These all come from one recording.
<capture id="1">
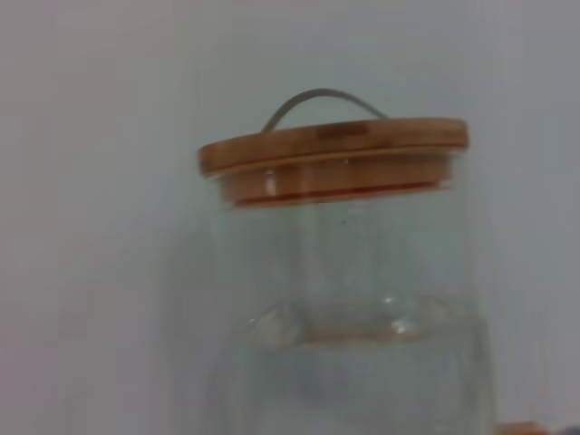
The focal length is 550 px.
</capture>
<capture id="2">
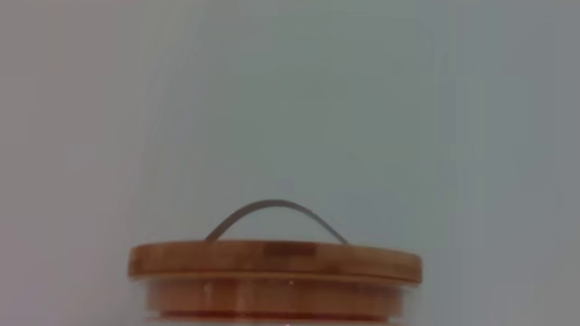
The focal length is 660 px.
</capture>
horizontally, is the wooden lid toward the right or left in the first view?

Right

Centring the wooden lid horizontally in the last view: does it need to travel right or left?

Right

